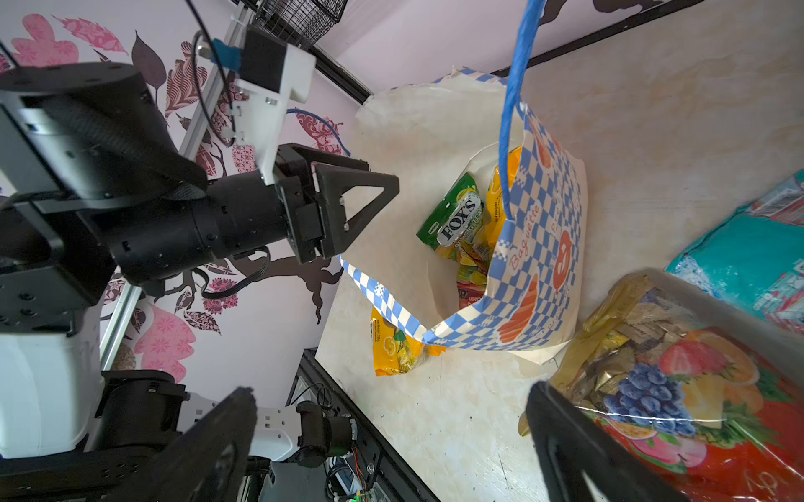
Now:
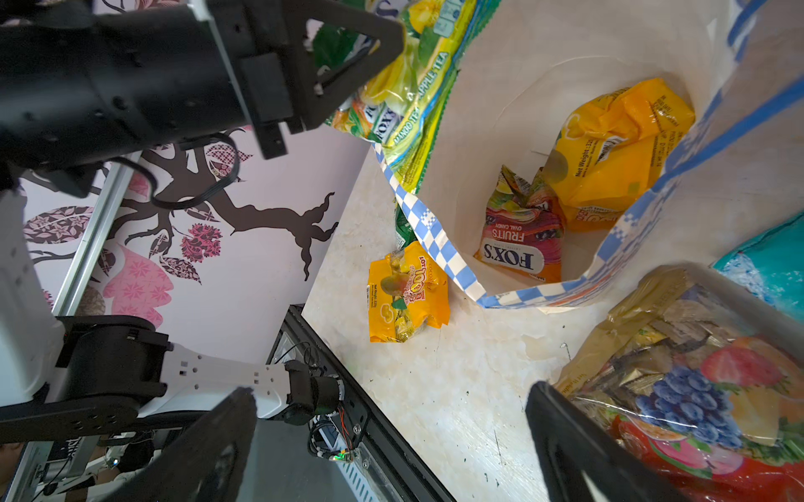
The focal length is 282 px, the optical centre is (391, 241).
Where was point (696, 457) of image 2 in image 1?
[669, 452]
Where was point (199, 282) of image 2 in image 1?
[218, 332]
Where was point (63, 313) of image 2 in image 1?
[101, 368]
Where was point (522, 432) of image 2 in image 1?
[524, 453]
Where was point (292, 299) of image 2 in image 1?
[305, 343]
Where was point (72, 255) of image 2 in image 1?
[109, 316]
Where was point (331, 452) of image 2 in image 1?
[347, 496]
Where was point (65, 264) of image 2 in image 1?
[103, 324]
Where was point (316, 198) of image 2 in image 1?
hidden
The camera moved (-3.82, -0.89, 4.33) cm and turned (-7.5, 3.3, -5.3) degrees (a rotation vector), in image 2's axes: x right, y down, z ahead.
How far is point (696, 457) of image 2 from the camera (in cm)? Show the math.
Same point in image 1: (669, 452)
Lens distortion: small, but non-square pixels can throw off triangulation
Depth by eye ≈ 21.9 cm
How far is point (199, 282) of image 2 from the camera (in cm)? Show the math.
Same point in image 1: (218, 332)
Lens distortion: small
Corrected for the turn = (218, 332) rotated by (7.5, -3.3, 5.3) degrees = (194, 278)
Shift in x = 194 - 199 = -5 px, too small to triangulate
Depth by eye ≈ 64.2 cm
